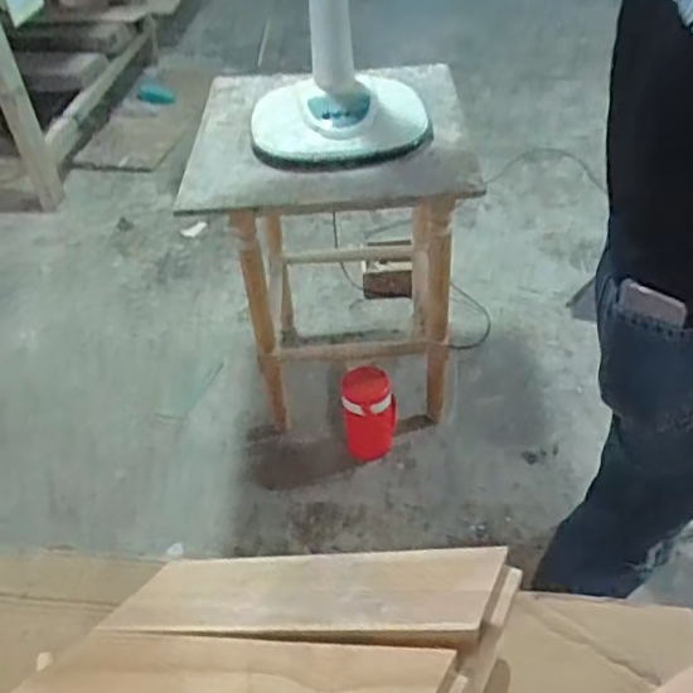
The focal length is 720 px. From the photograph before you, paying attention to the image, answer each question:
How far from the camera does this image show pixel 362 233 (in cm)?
273.1

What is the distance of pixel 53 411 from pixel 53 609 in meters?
1.360

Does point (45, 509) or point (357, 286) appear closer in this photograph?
point (45, 509)

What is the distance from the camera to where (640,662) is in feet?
1.900

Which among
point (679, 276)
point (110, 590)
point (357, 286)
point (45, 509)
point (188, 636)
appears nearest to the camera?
point (188, 636)

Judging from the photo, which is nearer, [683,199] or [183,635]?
[183,635]

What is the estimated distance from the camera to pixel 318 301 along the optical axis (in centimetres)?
222.5

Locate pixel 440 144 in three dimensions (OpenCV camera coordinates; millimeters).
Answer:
(189, -408, 1449)

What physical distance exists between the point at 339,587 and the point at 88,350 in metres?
1.717

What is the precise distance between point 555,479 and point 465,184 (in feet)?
2.469

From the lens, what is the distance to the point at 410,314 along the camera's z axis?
2.071 m

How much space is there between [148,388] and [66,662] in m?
1.552

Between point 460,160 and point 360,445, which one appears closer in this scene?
point 460,160

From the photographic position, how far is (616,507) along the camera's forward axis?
934 mm

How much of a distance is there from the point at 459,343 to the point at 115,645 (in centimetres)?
155.0

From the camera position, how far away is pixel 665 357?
2.489 ft

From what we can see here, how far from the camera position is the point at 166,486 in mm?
1670

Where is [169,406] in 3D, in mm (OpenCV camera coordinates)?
(-484, 164, 1964)

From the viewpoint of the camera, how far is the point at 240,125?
1606 millimetres

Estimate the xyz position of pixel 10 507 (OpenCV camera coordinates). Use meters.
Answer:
(-0.814, 0.389, 1.740)

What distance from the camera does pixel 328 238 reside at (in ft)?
8.187

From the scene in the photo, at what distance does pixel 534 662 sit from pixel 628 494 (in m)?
0.391

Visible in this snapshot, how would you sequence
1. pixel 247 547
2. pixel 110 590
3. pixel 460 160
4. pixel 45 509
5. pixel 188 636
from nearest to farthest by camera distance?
pixel 188 636 < pixel 110 590 < pixel 460 160 < pixel 247 547 < pixel 45 509
